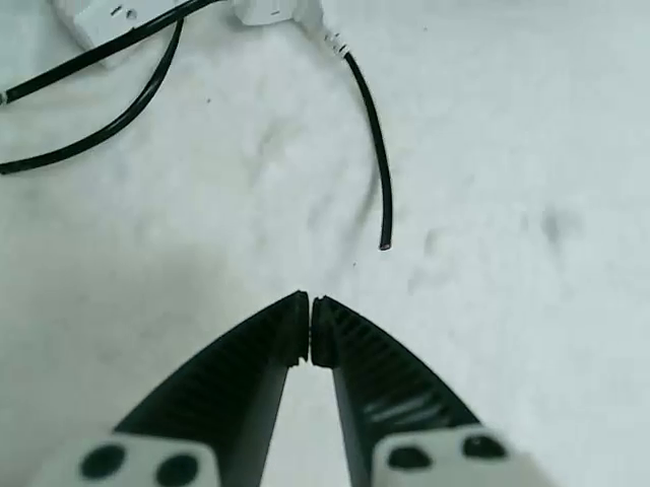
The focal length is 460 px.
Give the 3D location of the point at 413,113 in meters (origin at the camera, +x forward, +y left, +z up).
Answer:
(0.238, -0.049, 0.064)

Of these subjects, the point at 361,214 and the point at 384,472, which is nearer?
the point at 384,472

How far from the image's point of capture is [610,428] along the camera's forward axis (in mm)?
203

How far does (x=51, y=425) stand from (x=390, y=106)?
0.205m

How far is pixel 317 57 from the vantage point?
0.242 m

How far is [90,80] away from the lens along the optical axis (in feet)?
0.740

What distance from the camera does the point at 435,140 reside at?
23.5 centimetres

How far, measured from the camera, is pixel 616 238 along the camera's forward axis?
232 millimetres

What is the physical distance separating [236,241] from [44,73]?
12.7 centimetres

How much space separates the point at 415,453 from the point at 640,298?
0.673 feet

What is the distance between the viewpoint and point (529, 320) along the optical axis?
215mm

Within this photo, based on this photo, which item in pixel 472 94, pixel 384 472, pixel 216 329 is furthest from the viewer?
pixel 472 94

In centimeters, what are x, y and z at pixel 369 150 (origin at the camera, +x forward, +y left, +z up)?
(23.0, -2.5, 4.3)

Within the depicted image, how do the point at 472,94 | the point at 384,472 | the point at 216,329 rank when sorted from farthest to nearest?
the point at 472,94 → the point at 216,329 → the point at 384,472

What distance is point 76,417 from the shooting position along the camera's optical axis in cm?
17.6

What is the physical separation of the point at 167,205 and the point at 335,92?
0.101 meters

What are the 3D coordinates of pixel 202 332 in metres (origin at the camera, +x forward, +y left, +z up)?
(0.193, 0.049, -0.040)

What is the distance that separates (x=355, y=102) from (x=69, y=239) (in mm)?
149

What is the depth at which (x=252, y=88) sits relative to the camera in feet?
0.759

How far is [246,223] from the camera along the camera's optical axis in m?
0.212

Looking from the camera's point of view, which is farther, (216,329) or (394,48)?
(394,48)

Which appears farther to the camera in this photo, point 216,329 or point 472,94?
point 472,94
